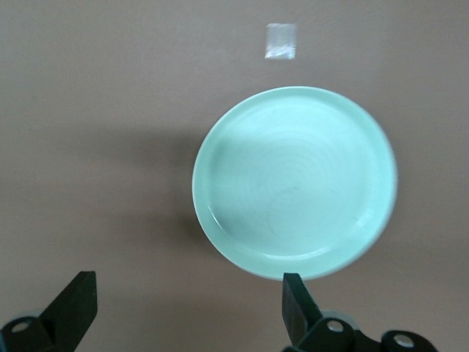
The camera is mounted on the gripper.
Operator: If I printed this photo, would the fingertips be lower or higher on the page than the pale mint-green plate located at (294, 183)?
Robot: lower
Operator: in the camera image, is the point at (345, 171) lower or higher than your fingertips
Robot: higher
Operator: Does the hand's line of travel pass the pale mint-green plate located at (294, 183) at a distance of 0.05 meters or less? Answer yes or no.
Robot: no
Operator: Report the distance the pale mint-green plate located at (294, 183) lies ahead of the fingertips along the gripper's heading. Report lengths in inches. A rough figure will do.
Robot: 6 inches
